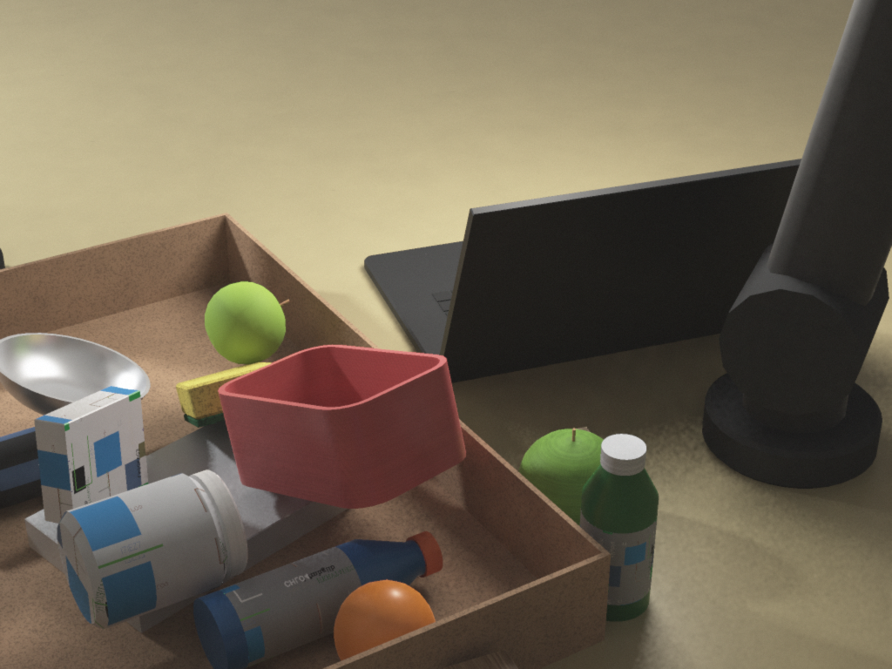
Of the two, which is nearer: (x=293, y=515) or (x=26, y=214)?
(x=293, y=515)

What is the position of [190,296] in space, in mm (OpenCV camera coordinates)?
(-244, -36, 1447)

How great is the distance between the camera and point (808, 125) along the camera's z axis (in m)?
1.816

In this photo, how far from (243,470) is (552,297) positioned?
316 millimetres

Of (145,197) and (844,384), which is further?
(145,197)

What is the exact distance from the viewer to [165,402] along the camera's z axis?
1.290 m

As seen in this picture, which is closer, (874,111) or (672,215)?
(874,111)

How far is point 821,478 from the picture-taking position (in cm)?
118.3

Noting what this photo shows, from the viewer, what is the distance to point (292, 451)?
1046 mm

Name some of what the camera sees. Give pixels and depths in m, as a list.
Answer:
- box [91, 450]: 1.072 m
- bowl [63, 370]: 1.231 m

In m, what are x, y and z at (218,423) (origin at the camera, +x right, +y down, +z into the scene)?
(-0.182, 0.071, 1.214)

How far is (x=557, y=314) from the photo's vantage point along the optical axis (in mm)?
1288

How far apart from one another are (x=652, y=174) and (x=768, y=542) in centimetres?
65.3

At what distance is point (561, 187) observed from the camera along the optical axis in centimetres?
166.5

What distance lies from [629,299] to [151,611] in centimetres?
51.1

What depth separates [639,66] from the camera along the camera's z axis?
198.4 cm

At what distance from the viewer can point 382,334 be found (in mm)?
1394

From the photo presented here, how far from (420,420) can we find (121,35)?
4.020ft
